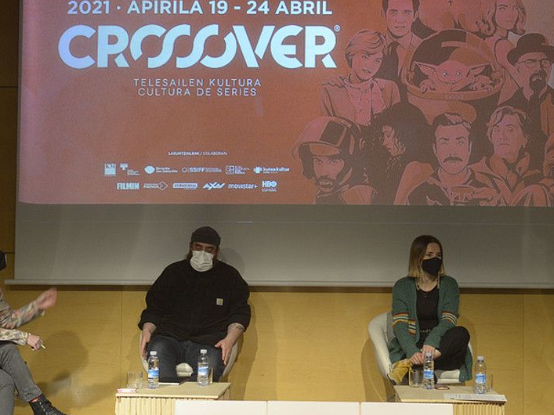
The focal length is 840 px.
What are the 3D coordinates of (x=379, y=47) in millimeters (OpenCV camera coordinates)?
(622, -968, 5153)

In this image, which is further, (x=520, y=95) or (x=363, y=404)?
(x=520, y=95)

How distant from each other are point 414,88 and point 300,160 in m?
0.82

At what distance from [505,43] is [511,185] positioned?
2.82 ft

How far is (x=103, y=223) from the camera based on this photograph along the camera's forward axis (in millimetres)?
5201

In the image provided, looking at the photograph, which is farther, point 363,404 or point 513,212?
point 513,212

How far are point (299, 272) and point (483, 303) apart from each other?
3.76 ft

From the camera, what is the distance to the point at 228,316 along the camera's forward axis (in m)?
4.81

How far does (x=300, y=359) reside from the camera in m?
5.19

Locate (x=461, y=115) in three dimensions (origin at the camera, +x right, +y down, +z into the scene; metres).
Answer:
(1.12, -0.55, 5.11)

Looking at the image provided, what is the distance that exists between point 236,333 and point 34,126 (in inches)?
71.2

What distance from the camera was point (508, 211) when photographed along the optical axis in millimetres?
5093

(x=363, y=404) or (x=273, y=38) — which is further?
(x=273, y=38)

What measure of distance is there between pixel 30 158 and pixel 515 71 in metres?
2.99

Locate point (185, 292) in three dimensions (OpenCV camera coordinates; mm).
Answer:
(-525, 488, 4828)

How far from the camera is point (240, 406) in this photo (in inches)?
120

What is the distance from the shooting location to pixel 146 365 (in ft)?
14.3

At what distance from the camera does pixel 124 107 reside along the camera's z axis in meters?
5.18

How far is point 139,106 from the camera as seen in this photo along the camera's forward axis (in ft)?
17.0

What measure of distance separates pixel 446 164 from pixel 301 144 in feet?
2.90

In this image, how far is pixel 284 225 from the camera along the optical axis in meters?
5.14
